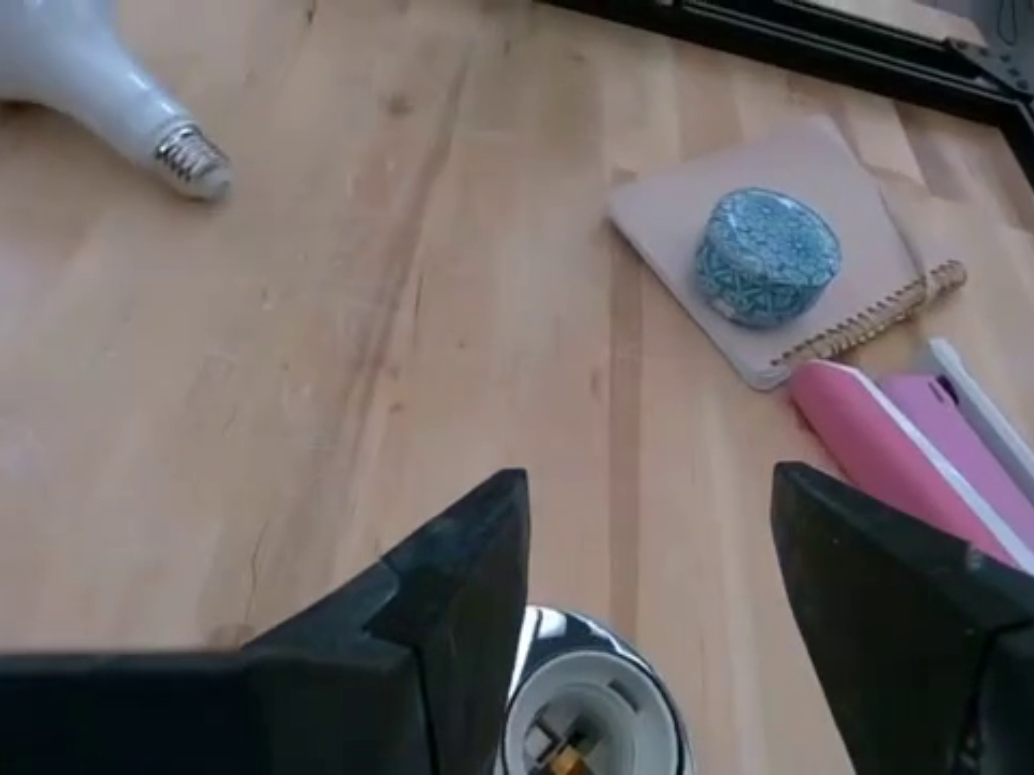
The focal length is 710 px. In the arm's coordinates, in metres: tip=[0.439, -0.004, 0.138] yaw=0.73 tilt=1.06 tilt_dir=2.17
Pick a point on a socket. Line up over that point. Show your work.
Socket: pixel (582, 722)
Where the gripper would land: (506, 728)
Gap right in the picture ~ 0.025 m
Gap up in the picture ~ 0.003 m
Picture right, in the arm's axes = (cos(yaw), sin(yaw)) = (cos(0.73), sin(0.73)) = (0.745, 0.667)
Picture up, in the arm's axes = (-sin(yaw), cos(yaw)) = (-0.667, 0.745)
Move = gap right * picture right + gap up * picture up = 0.025 * (0.745, 0.667) + 0.003 * (-0.667, 0.745) = (0.017, 0.019) m
Goal = tip + move = (0.439, -0.004) + (0.017, 0.019) = (0.456, 0.015) m
Distance to move = sqrt(0.017**2 + 0.019**2) = 0.025 m
Lined up before the move (within 0.02 m)? 0.025 >= 0.02, so no
